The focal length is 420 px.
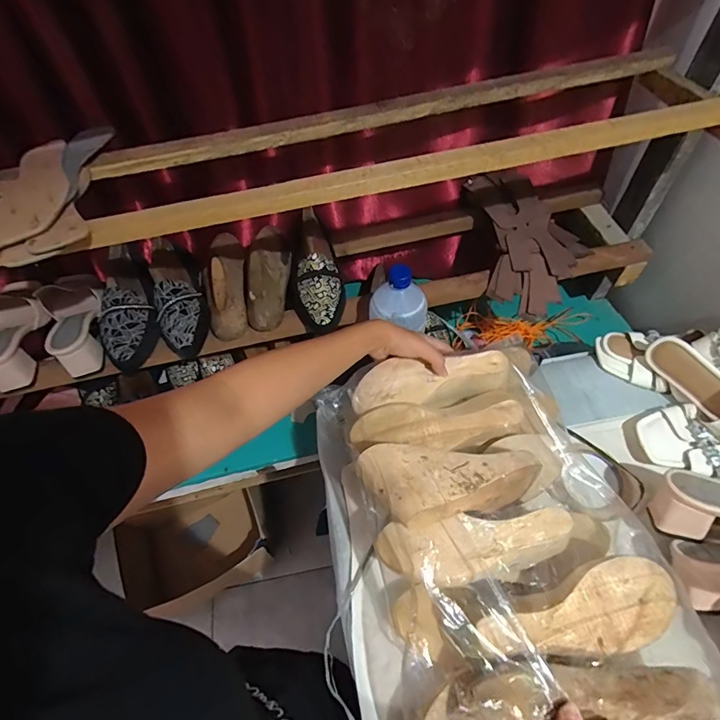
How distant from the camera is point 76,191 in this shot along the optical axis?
0.49 meters

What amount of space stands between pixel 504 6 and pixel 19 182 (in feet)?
2.35

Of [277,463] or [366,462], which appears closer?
[366,462]

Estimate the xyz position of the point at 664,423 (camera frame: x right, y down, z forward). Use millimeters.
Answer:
(426, 89, 594)

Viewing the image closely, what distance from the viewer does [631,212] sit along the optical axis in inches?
30.64

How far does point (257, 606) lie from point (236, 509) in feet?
0.92

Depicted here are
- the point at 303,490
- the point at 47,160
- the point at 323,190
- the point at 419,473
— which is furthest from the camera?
the point at 303,490

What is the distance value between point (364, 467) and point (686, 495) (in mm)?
358

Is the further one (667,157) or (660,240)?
(660,240)

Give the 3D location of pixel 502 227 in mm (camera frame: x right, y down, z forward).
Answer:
(249, -232, 744)

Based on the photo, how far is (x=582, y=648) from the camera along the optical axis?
0.38 meters

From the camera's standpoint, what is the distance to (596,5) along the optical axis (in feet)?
2.09

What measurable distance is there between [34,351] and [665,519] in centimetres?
91.4

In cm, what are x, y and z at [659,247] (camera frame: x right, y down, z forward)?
(57.6, -21.6, 81.6)

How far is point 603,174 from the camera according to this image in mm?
868

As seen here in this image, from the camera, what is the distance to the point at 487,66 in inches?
27.48

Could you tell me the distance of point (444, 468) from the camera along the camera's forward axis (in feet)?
1.48

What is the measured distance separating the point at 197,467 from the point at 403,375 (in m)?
0.29

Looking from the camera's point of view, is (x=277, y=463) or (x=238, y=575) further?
(x=238, y=575)

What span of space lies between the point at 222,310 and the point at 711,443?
700mm

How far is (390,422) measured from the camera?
1.699 feet

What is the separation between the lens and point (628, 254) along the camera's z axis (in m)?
0.75

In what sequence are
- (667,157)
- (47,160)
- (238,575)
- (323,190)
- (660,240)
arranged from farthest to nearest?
(238,575), (660,240), (667,157), (47,160), (323,190)
